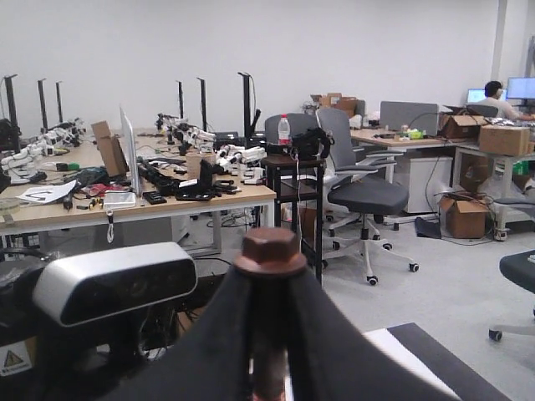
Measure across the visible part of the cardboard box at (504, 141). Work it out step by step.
True size ≈ 19.2 cm
Endpoints: (504, 154), (506, 126)
Apparent size = √((506 - 504)² + (154 - 126)²) = 28 px
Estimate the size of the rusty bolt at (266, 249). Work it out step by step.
True size ≈ 1.6 cm
Endpoints: (242, 249), (300, 251)
Apparent size = √((300 - 242)² + (251 - 249)²) = 58 px
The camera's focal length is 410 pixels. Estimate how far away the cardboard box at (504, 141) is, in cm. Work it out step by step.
Distance from the camera = focal length × true size / apparent size = 410 × 19.2 / 28 = 281.1 cm
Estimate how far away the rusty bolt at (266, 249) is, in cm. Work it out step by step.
Distance from the camera = focal length × true size / apparent size = 410 × 1.6 / 58 = 11.3 cm
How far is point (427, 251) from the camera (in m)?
2.89
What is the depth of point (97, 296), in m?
0.18
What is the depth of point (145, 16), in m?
3.68
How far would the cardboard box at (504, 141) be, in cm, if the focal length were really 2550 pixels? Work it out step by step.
Distance from the camera = focal length × true size / apparent size = 2550 × 19.2 / 28 = 1748.6 cm
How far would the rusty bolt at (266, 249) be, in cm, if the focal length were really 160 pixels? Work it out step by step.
Distance from the camera = focal length × true size / apparent size = 160 × 1.6 / 58 = 4.4 cm
